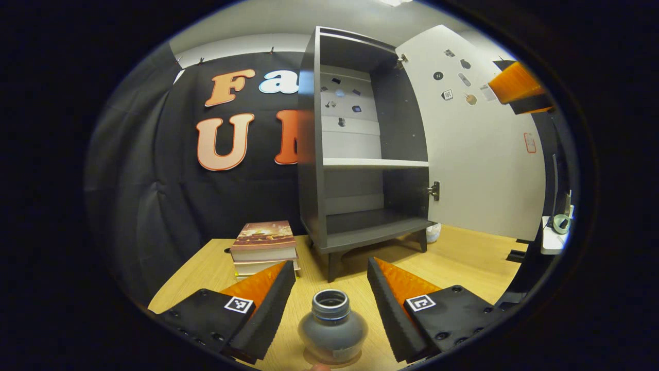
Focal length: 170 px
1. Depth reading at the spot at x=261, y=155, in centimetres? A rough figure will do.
72
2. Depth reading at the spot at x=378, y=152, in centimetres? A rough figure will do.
72
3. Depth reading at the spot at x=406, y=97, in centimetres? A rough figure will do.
49
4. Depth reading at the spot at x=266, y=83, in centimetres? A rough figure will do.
71
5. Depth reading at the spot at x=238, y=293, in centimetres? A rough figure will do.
8
